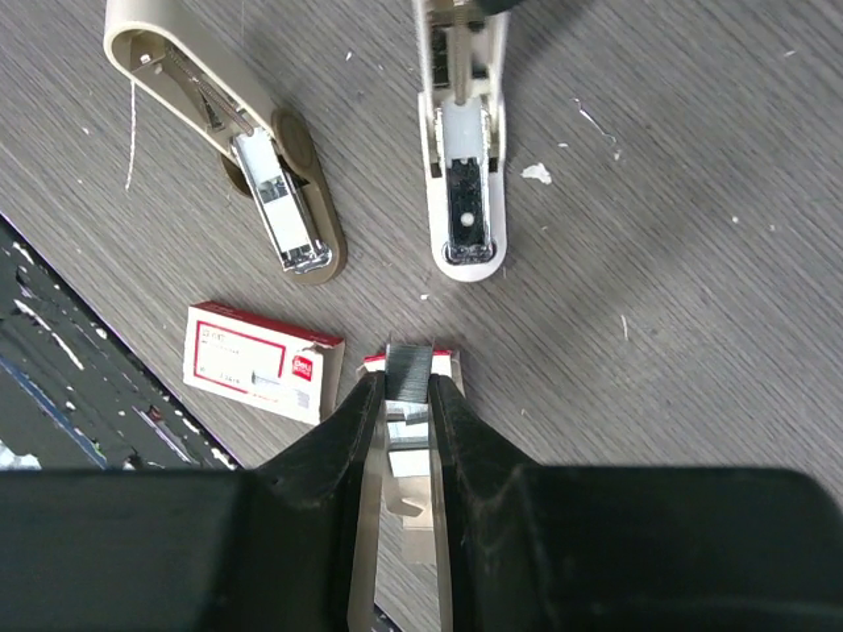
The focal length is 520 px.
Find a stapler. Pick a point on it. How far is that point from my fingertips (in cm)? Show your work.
Where the fingertips would meet: pixel (406, 384), depth ≈ 14.9 cm
Stapler: pixel (461, 36), depth ≈ 13.1 cm
Ahead = object depth - fingertip depth = 13.1 - 14.9 = -1.8 cm
Right of the fingertips ≈ 1.4 cm
Down from the fingertips ≈ -9.1 cm
Total distance = √(ahead² + right² + down²) = √((-1.8)² + 1.4² + (-9.1)²) = 9.4 cm
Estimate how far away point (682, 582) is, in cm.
3.0
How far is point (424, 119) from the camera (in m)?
0.17
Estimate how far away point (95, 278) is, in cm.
24.8
